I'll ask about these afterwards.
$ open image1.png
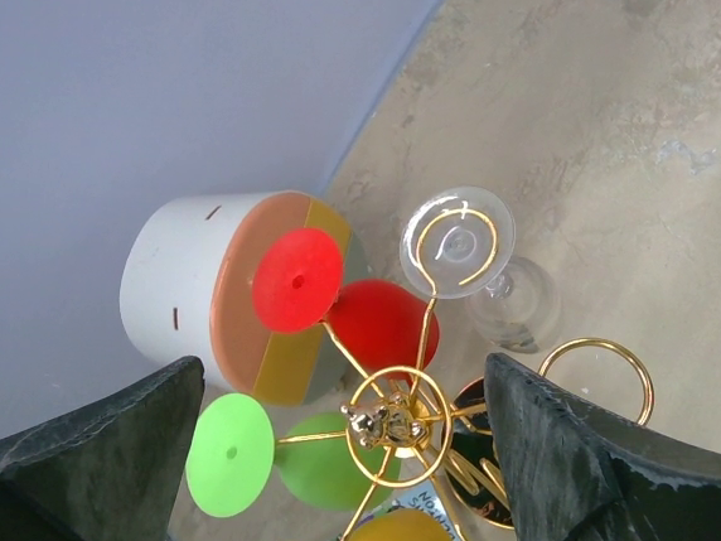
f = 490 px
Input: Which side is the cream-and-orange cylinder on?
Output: Left
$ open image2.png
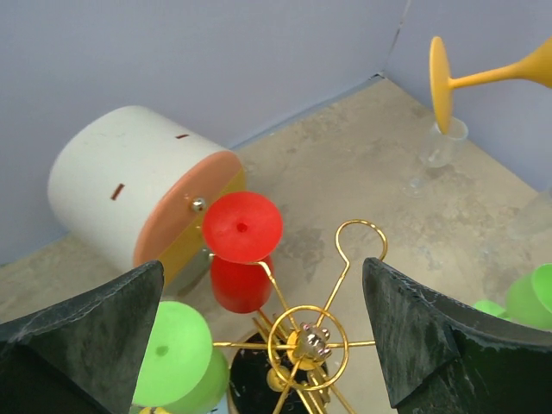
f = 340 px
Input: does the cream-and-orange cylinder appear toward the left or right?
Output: Left
